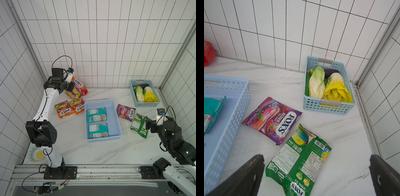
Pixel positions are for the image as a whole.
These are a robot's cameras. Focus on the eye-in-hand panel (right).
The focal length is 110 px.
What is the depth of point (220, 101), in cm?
37.1
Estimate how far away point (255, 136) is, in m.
0.354
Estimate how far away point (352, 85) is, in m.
0.665
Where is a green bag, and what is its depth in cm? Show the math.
Pixel: (300, 163)
Edge pixels: (280, 149), (317, 177)
Size in the image = √((317 − 280)² + (177 − 149)²) = 46 px
Real size ≈ 12.7 cm
Depth = focal length × real size / size in the image = 110 × 12.7 / 46 = 30.4 cm
